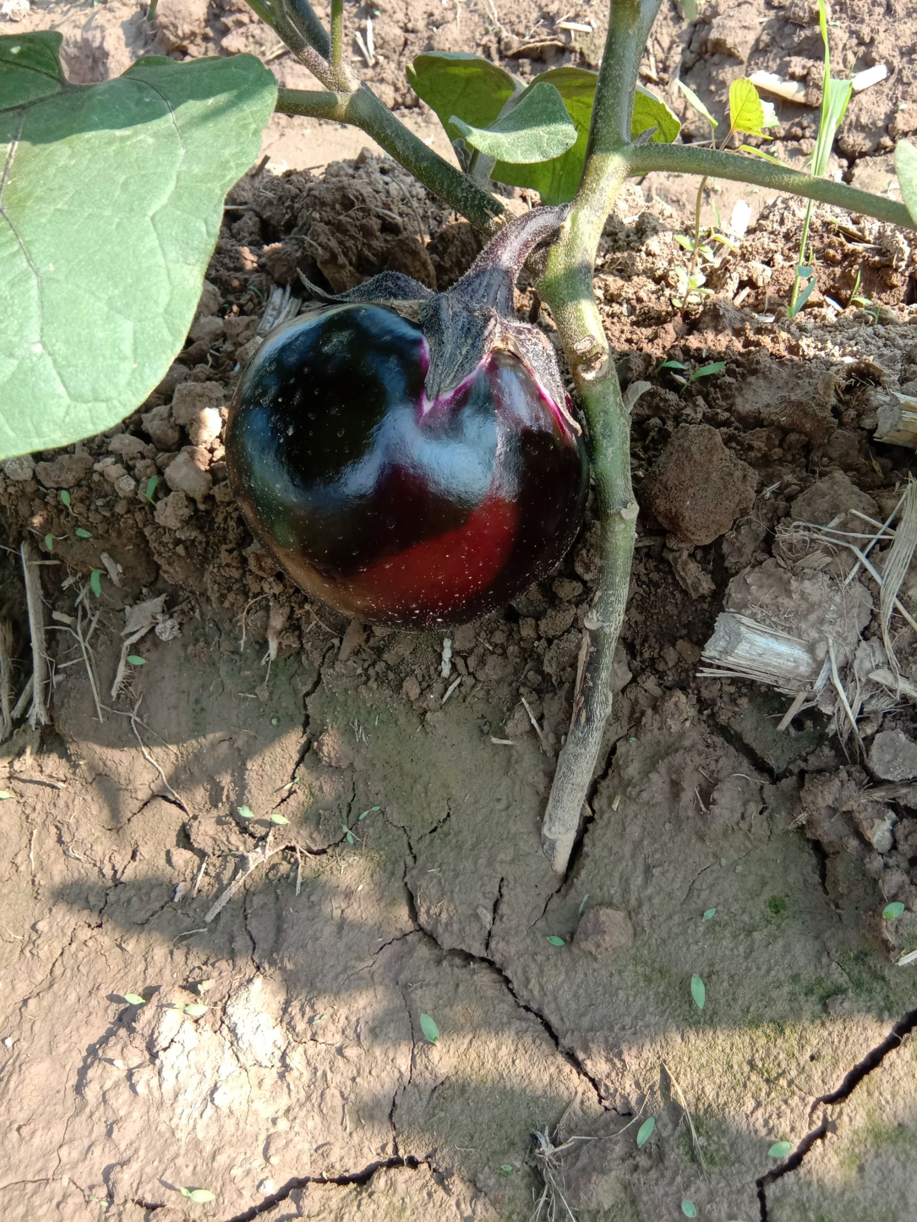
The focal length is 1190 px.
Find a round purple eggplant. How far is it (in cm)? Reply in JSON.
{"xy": [409, 451], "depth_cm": 30.3}
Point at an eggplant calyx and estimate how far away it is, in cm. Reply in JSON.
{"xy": [473, 311], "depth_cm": 31.4}
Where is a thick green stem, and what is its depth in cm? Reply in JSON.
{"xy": [612, 491], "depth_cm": 33.9}
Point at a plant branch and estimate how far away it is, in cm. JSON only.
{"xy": [397, 147], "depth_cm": 37.1}
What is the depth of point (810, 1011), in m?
0.341
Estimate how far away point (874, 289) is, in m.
0.418
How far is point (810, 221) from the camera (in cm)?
43.3
